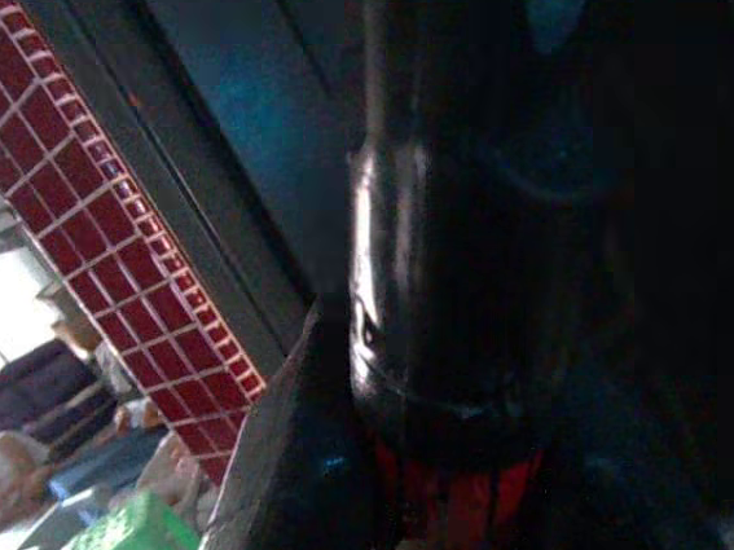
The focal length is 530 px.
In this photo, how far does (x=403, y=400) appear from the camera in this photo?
5.7cm

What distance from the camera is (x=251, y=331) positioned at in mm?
524

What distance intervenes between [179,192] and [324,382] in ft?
1.514

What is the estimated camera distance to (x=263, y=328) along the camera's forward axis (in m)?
0.534

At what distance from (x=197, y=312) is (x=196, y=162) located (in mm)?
141

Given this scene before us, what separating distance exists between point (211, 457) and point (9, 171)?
0.352 metres

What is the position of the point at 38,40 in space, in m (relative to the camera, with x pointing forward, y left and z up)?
(0.395, 0.239, 0.171)

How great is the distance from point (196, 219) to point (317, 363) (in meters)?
0.464

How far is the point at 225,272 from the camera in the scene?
1.697ft

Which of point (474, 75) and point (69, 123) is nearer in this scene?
point (474, 75)

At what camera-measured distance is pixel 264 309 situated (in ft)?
1.777

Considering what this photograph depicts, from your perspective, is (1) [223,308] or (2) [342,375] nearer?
(2) [342,375]

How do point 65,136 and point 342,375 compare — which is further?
point 65,136

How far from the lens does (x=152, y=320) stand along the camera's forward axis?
0.532 m

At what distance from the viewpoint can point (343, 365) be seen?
67mm

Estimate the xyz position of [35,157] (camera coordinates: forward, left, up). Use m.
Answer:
(0.441, 0.269, 0.096)

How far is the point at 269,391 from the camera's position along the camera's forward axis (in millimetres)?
68

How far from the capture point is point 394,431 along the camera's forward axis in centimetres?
5.9

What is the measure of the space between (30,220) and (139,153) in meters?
0.127

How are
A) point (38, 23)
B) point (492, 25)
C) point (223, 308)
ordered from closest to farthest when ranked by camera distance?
point (492, 25) → point (38, 23) → point (223, 308)

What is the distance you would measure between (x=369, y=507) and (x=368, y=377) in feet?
0.046

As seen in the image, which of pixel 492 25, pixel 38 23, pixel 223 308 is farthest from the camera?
pixel 223 308

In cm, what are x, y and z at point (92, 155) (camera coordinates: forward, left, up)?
(42.1, 21.4, 9.3)
